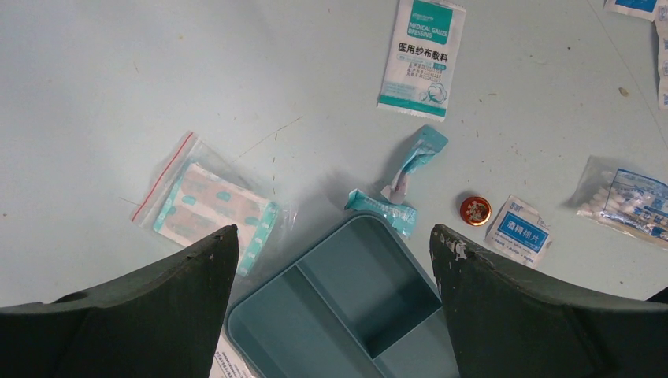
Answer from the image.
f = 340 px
what depth is the spot at pixel (260, 195) at 288 mm
what depth is the tray at (354, 315) at 298 mm
what depth is the spot at pixel (246, 211) at 278 mm
what depth is the spot at pixel (479, 200) at 296 mm
what depth is the spot at pixel (441, 43) at 292 mm
what depth is the spot at pixel (490, 335) at 91 mm
